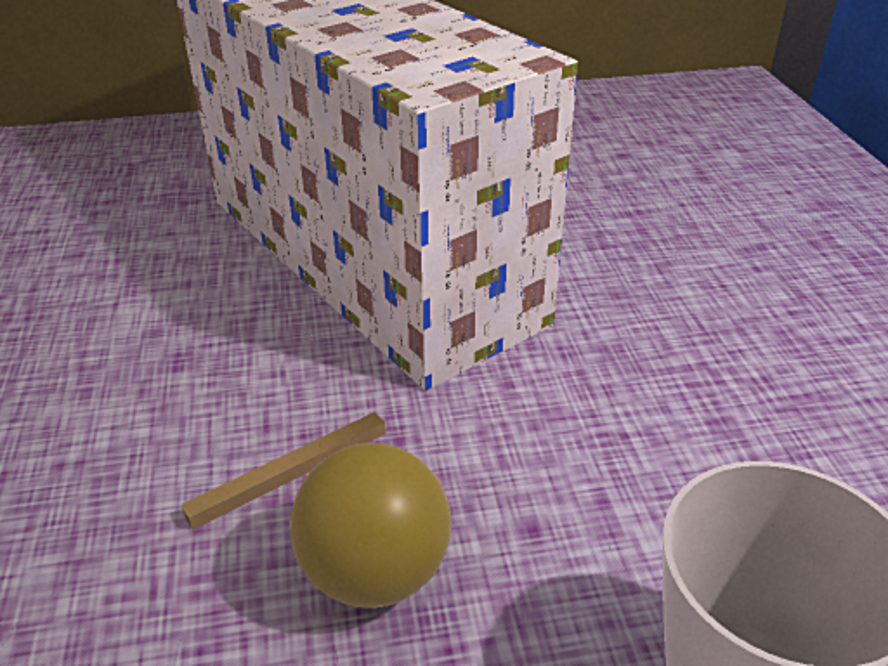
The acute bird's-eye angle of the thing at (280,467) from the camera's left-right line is 35 degrees.
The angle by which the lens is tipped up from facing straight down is 51 degrees.
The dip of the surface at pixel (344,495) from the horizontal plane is 23 degrees.
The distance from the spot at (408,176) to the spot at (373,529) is 16.3 cm.
